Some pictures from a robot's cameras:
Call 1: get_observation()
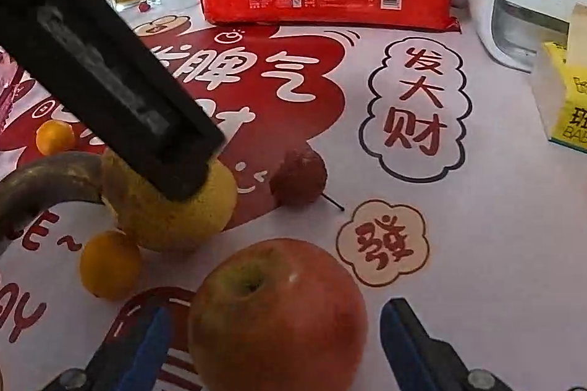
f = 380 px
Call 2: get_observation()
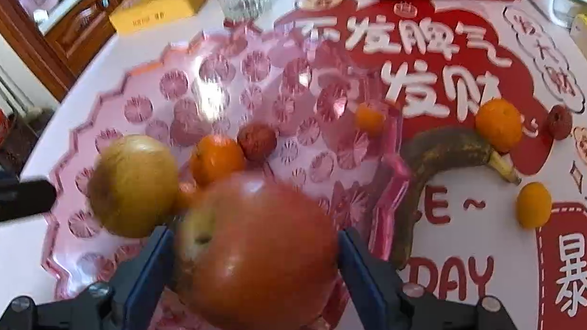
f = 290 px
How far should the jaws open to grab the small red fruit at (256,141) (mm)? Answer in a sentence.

Edge to edge, the small red fruit at (256,141) spans 31 millimetres.

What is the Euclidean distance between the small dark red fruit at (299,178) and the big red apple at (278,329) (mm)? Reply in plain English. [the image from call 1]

Straight-line distance, the small dark red fruit at (299,178) to the big red apple at (278,329): 105 millimetres.

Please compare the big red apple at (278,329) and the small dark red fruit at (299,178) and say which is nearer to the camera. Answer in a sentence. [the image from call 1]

In the depth comparison of the big red apple at (278,329) and the small dark red fruit at (299,178), the closer one is the big red apple.

